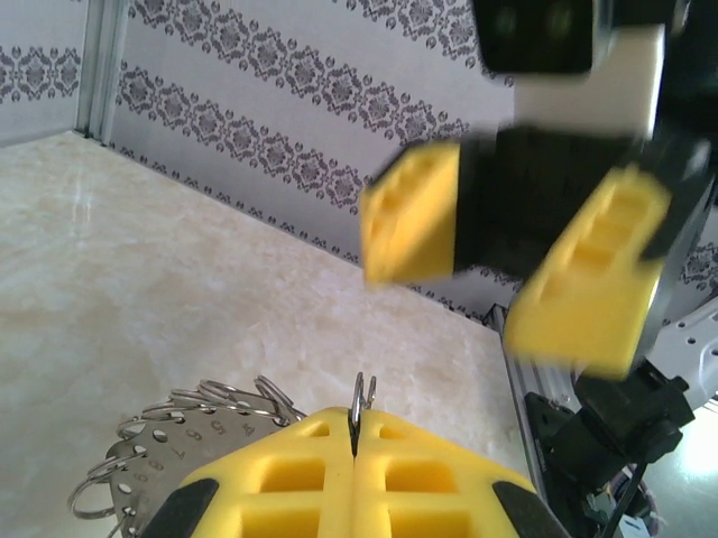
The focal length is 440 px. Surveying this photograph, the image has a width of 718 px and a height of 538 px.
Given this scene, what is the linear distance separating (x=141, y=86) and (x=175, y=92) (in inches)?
2.24

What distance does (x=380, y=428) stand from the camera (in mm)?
82

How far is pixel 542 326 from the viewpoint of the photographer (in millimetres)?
115

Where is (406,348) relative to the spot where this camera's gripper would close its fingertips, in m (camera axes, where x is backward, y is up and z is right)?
(-0.444, -0.057, 0.066)

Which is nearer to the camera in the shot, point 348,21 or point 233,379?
point 233,379

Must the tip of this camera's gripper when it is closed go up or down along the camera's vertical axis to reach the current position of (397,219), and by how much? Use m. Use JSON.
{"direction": "up", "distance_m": 0.053}

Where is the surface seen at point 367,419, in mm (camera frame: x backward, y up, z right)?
(-85, -28, 3)

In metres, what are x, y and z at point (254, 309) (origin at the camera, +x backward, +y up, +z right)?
(-0.481, -0.040, -0.106)

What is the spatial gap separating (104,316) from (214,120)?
0.411 metres

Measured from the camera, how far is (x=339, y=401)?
0.420 metres

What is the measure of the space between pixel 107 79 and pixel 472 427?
0.720 meters

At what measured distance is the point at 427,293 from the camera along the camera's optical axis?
0.745 m

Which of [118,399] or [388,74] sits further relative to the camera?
[388,74]

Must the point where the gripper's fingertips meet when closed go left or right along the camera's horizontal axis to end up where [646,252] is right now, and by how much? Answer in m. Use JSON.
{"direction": "right", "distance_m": 0.076}

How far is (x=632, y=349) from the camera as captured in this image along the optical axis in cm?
11.6

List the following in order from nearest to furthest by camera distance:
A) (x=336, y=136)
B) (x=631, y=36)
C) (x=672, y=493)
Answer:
1. (x=631, y=36)
2. (x=672, y=493)
3. (x=336, y=136)

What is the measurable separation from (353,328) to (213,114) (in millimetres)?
416

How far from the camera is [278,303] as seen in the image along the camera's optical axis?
20.01 inches

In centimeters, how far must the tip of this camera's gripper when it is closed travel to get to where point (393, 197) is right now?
9.7

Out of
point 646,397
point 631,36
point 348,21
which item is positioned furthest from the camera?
point 348,21

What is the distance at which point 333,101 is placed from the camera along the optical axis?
0.649 metres

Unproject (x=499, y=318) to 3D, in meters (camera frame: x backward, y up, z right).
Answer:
(-0.710, -0.074, 0.239)

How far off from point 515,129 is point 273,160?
0.576 metres

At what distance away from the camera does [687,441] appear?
624mm

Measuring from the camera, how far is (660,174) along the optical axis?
13.2 centimetres

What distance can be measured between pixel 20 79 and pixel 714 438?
1104 millimetres

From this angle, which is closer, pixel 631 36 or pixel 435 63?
pixel 631 36
